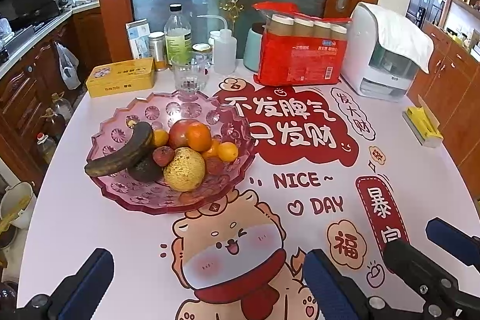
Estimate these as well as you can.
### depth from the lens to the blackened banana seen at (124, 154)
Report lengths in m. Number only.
0.326

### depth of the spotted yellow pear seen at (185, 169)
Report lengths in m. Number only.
0.348

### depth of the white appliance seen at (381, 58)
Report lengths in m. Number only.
0.466

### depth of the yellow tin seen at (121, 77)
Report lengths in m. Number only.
0.541

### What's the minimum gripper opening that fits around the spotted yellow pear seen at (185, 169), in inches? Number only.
2.2

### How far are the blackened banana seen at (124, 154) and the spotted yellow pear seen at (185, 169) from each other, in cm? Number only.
9.2

